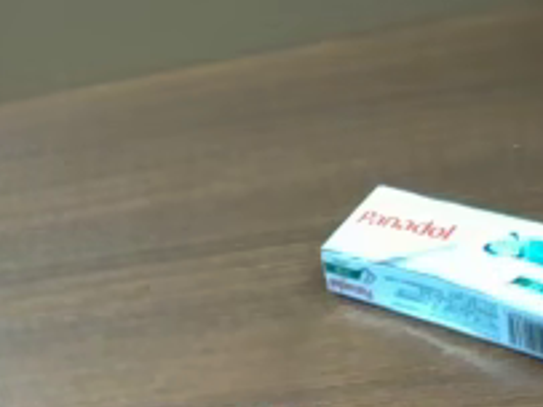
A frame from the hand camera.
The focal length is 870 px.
estimated depth of the spot at (x=209, y=207) (cm): 47.8
far object the spot at (x=161, y=70) vs the spot at (x=445, y=234): spot at (x=161, y=70)
farther object (the spot at (x=413, y=188) | the spot at (x=36, y=199)): spot at (x=36, y=199)
camera depth of the spot at (x=349, y=389) (cm): 34.7
